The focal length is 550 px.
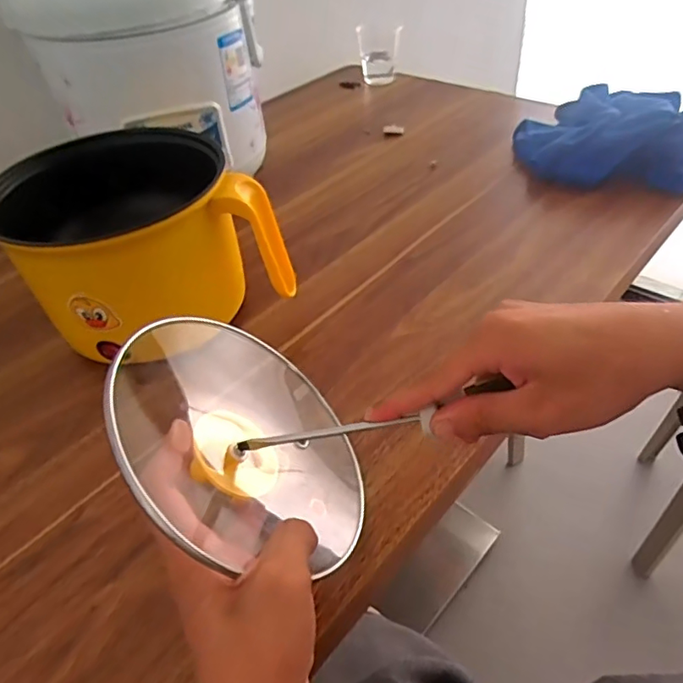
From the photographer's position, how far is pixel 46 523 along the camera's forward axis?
0.343 meters

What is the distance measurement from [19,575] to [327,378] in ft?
0.754

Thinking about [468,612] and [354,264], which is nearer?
[354,264]

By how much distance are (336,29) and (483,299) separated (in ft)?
5.360

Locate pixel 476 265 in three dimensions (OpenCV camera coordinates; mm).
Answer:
(124, -69, 497)

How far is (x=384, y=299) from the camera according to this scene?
47.7cm

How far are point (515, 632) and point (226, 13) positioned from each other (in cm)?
107.0

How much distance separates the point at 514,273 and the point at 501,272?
1.2 cm

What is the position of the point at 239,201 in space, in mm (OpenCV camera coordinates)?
(-72, -98, 391)

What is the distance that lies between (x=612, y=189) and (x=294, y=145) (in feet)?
1.288

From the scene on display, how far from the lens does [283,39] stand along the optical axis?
1.889 meters

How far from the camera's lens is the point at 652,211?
54.5 cm

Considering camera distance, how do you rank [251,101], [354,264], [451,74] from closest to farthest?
[354,264] → [251,101] → [451,74]

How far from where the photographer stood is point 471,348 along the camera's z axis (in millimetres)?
261

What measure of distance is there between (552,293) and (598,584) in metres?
0.781

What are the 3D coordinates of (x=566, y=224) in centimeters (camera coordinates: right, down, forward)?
(22.5, -11.6, 54.1)

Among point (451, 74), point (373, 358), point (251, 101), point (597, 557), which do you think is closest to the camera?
point (373, 358)

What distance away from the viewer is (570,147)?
589 mm

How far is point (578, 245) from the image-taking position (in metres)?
0.517

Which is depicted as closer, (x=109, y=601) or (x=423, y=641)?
(x=109, y=601)

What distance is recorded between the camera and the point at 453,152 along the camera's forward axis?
0.685 m

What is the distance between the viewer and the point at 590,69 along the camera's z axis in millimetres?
1118
